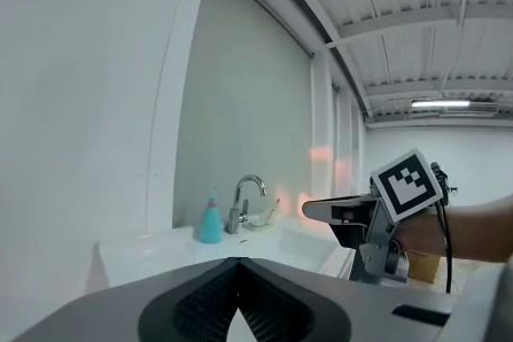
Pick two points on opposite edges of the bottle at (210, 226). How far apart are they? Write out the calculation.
Actual size ≈ 17.0 cm
Endpoints: (210, 197), (210, 243)
Size in pixels = 243 − 197 = 46 px
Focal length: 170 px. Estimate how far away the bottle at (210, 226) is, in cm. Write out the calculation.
Distance = focal length × actual size / size in pixels = 170 × 17.0 / 46 = 62.8 cm
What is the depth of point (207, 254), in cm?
55.1
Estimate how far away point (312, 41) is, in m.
1.722
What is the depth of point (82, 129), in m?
0.393
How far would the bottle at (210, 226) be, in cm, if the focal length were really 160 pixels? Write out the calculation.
Distance = focal length × actual size / size in pixels = 160 × 17.0 / 46 = 59.1 cm
